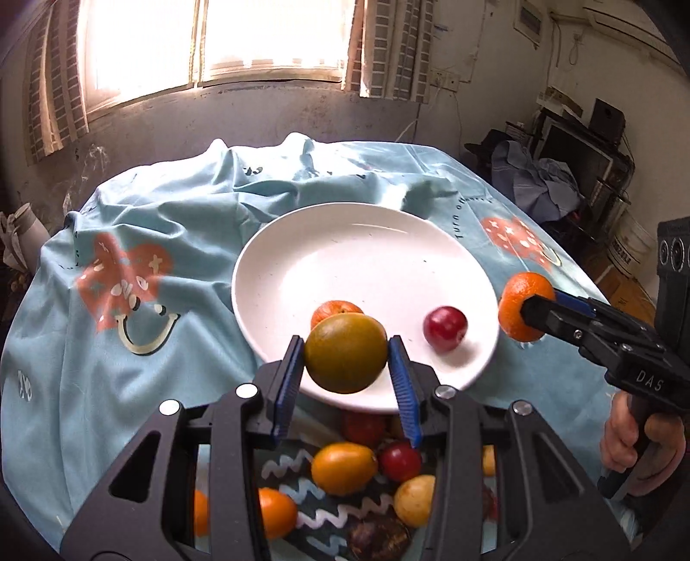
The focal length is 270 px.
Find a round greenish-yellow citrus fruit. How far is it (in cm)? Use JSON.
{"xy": [346, 353], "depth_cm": 11.0}
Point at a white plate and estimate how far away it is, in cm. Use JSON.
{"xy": [367, 255], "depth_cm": 30.3}
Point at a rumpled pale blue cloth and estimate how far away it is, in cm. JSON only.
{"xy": [151, 207], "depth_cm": 25.9}
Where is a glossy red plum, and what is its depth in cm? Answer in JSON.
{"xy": [445, 328], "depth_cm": 20.4}
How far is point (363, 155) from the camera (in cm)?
52.2
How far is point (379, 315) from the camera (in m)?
0.244
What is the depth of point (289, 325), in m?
0.221
